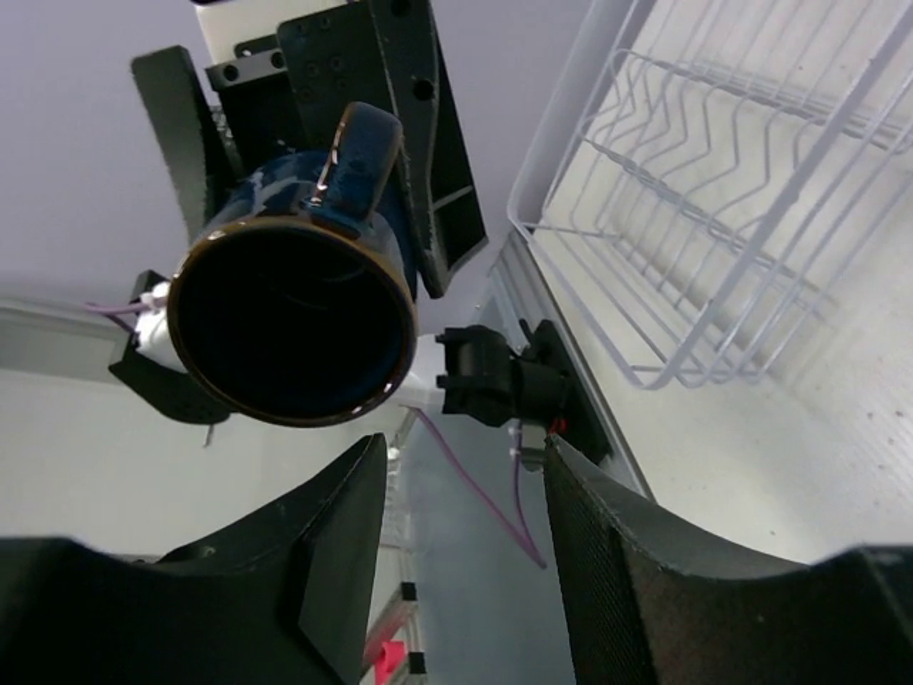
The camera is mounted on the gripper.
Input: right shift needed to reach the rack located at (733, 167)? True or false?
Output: true
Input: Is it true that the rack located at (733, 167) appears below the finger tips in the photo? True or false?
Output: False.
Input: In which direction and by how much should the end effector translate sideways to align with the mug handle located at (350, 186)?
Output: 2.7 centimetres left to line up with the mug handle located at (350, 186).
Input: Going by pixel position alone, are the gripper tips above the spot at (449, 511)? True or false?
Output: True.
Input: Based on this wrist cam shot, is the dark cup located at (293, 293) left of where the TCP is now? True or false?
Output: true
